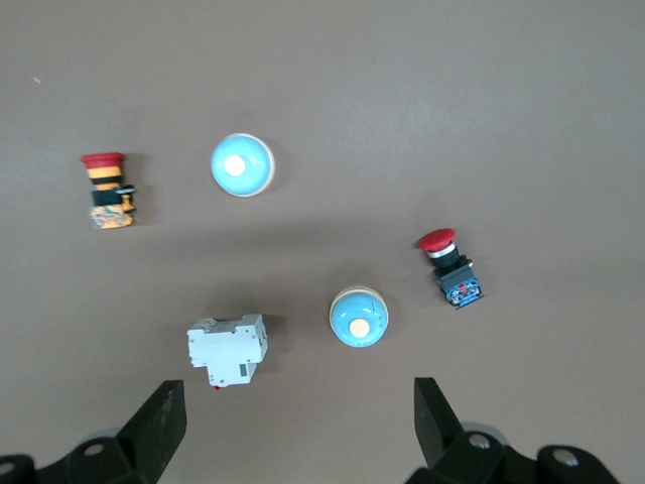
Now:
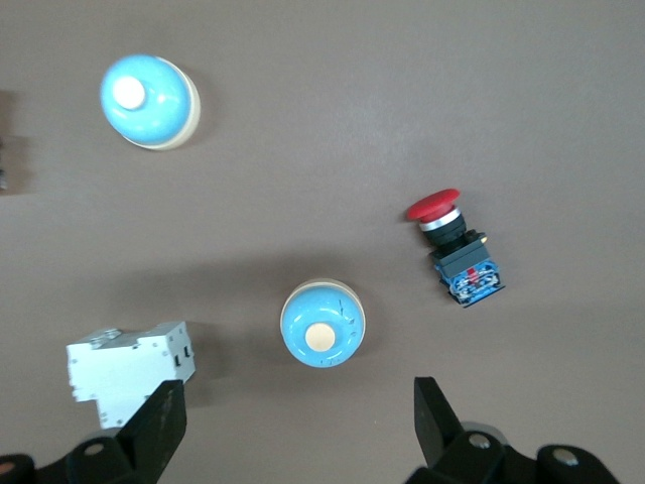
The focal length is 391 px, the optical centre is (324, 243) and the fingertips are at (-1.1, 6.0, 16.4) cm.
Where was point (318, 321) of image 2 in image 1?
[358, 317]
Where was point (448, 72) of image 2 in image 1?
[449, 145]
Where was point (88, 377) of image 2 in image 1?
[201, 351]
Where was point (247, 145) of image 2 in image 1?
[307, 193]
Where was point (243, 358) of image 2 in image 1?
[302, 339]
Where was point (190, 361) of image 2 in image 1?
[266, 341]
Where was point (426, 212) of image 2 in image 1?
[432, 246]
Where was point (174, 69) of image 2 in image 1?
[259, 142]
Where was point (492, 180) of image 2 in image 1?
[478, 221]
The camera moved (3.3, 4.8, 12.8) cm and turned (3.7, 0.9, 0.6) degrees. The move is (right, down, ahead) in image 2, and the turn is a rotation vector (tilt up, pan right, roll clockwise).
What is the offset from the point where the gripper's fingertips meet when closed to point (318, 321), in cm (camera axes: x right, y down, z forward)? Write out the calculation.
In image 1: (358, 317)
Lens distortion: small
Without the rotation = (358, 317) rotated by (-3.7, -0.9, -0.6) degrees = (353, 343)
Disparity in x = 353 − 318 = 35 px
Pixels from centre = 353 − 324 = 29 px
Depth = (focal length × move right − pixels from centre × move ahead) ÷ disparity = (391 × 3.3 − 29 × 12.8) ÷ 35 = (1290.3 − 371.2) ÷ 35 = 919.1 ÷ 35 = 26.3 cm
Right of the camera = (x − centre x) × depth ÷ focal length = (318 − 324) × 26.3 ÷ 391 = -0.4 cm
Down from the camera = (y − centre y) × depth ÷ focal length = (321 − 243) × 26.3 ÷ 391 = 5.2 cm
Offset = (right, down, depth) − fingertips = (-0.4, 5.2, 26.3) − (-1.1, 6.0, 16.4) = (0.7, -0.8, 9.9) cm
Between the fingers? no
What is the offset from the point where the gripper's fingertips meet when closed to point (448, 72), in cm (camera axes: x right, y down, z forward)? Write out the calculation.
In image 1: (449, 145)
Lens distortion: small
Without the rotation = (449, 145) rotated by (-3.7, -0.9, -0.6) degrees = (440, 171)
Disparity in y = 171 − 72 = 99 px
Pixels from centre = 171 − 243 = -72 px
Depth = (focal length × move down − pixels from centre × move ahead) ÷ disparity = (391 × 4.8 − (-72) × 12.8) ÷ 99 = (1876.8 − (-921.6)) ÷ 99 = 2798.4 ÷ 99 = 28.3 cm
Right of the camera ≈ 9.1 cm
Down from the camera ≈ -12.5 cm
Offset = (right, down, depth) − fingertips = (9.1, -12.5, 28.3) − (-1.1, 6.0, 16.4) = (10.2, -18.5, 11.9) cm
Between the fingers? no
